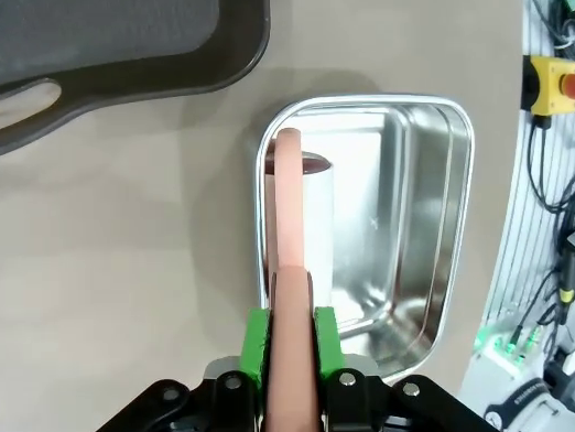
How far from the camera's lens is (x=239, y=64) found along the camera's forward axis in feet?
0.59

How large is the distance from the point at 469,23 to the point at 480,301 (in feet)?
0.83

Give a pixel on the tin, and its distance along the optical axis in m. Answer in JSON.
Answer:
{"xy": [420, 208], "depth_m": 0.258}

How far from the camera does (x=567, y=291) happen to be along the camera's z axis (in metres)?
0.64

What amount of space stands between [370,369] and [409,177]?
0.17 metres

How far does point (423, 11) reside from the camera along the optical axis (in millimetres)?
230

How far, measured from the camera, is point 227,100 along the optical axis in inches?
8.28

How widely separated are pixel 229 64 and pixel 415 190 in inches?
5.85

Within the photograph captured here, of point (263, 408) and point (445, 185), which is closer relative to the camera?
point (263, 408)

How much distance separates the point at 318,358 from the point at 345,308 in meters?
0.17

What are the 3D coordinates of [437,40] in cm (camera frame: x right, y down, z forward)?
(10.2, -12.0, 24.1)

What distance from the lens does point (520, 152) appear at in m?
0.51

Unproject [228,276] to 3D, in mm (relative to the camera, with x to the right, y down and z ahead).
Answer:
(-37, 38, 247)

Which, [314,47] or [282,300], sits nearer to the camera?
[282,300]

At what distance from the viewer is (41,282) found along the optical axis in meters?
0.20

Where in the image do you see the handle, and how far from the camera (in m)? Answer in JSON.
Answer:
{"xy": [288, 208], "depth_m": 0.163}

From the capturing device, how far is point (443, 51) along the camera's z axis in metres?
0.25

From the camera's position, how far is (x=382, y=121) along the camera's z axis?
0.809ft

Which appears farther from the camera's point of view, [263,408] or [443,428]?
[263,408]
